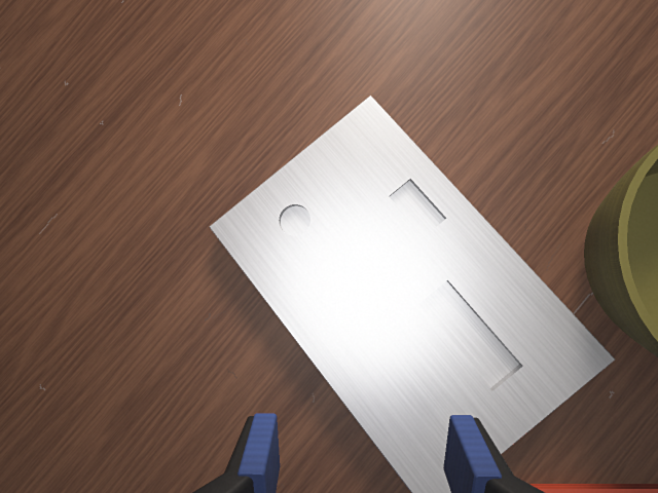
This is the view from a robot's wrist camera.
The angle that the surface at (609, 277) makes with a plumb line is 13 deg.
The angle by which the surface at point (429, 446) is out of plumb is 90 deg.
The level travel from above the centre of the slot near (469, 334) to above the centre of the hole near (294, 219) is 4 in.
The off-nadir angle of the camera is 9 deg.
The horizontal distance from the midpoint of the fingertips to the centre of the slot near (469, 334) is 2 in.
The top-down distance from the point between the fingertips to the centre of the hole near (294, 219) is 4 in.
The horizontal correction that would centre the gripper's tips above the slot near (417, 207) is 4 in.
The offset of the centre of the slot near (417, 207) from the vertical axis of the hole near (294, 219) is 2 in.
